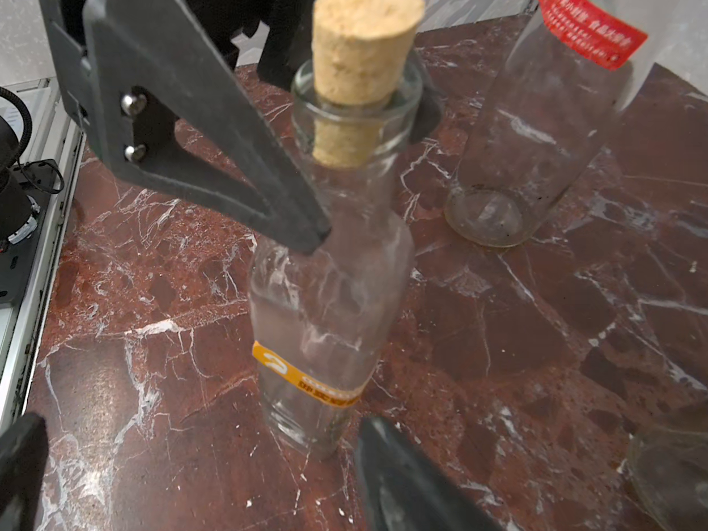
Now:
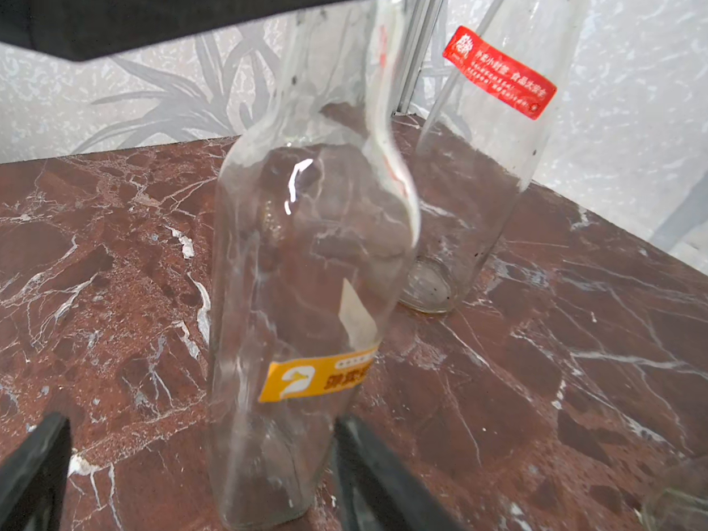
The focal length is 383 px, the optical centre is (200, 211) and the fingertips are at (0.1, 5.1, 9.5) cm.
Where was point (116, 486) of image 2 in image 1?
[194, 342]
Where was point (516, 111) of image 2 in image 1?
[591, 62]
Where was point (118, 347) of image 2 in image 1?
[202, 250]
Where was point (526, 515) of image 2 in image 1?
[514, 417]
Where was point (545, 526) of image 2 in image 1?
[528, 427]
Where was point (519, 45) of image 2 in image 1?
out of view
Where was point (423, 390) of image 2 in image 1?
[455, 312]
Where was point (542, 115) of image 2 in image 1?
[624, 65]
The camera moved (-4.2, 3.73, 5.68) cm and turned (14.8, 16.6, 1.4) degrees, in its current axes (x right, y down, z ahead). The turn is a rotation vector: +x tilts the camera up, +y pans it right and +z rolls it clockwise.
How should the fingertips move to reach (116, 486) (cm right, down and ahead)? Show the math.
In image 1: (194, 342)
Lens distortion: small
Without the rotation = (194, 342) rotated by (-14.8, -16.6, -1.4) degrees = (75, 479)
Parallax in x = 75 − 116 = -41 px
Pixels from centre = 75 − 200 = -125 px
Depth = (focal length × move right − pixels from centre × move ahead) ÷ parallax = (383 × (-4.2) − (-125) × 5.68) ÷ (-41) = (-1608.6 − (-710)) ÷ (-41) = -898.6 ÷ (-41) = 21.9 cm
Right of the camera ≈ -4.8 cm
Down from the camera ≈ 14.7 cm
From the fingertips = (right, down, depth) − fingertips = (-4.8, 14.7, 21.9) − (0.1, 5.1, 9.5) = (-4.9, 9.6, 12.4) cm
Between the fingers? no
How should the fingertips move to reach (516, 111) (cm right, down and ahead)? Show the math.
In image 1: (591, 62)
Lens distortion: small
Without the rotation = (591, 62) rotated by (-14.8, -16.6, -1.4) degrees = (397, 180)
Parallax in x = 397 − 516 = -119 px
Pixels from centre = 397 − 200 = 197 px
Depth = (focal length × move right − pixels from centre × move ahead) ÷ parallax = (383 × (-4.2) − 197 × 5.68) ÷ (-119) = (-1608.6 − 1118.96) ÷ (-119) = -2727.56 ÷ (-119) = 22.9 cm
Right of the camera ≈ 19.0 cm
Down from the camera ≈ -5.6 cm
From the fingertips = (right, down, depth) − fingertips = (19.0, -5.6, 22.9) − (0.1, 5.1, 9.5) = (18.9, -10.7, 13.4) cm
Between the fingers? no
